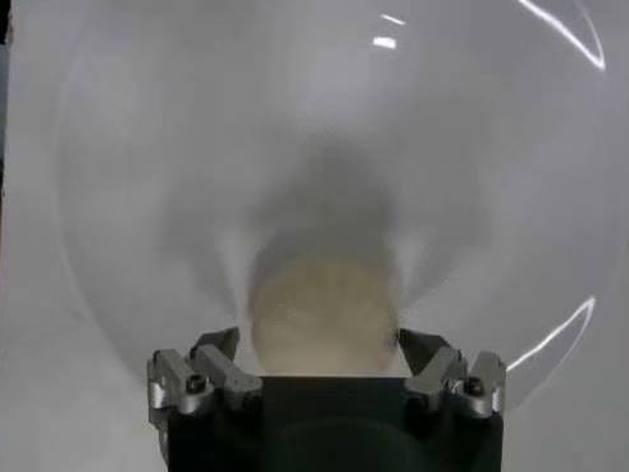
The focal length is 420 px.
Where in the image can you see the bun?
(322, 314)

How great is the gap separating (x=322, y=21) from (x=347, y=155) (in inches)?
3.12

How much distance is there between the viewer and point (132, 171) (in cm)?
23.6

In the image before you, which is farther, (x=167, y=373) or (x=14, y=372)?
(x=14, y=372)

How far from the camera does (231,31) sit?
237 millimetres

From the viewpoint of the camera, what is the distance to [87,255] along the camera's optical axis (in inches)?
9.18

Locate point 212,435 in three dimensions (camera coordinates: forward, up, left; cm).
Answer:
(13.2, -6.4, 3.3)

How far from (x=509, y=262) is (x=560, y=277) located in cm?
3.5

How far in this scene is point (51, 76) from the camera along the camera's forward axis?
0.24 m

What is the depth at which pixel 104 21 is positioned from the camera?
0.707 feet

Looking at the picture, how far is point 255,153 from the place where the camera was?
0.25m

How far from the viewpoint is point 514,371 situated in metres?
0.27

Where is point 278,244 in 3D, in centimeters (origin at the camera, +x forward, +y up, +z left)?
(25.0, -0.5, 2.2)

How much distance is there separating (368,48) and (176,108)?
11.8 centimetres

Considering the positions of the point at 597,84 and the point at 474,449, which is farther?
the point at 597,84

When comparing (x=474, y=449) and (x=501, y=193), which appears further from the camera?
(x=501, y=193)

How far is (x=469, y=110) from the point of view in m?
0.26

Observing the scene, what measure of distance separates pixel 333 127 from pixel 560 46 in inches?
5.47
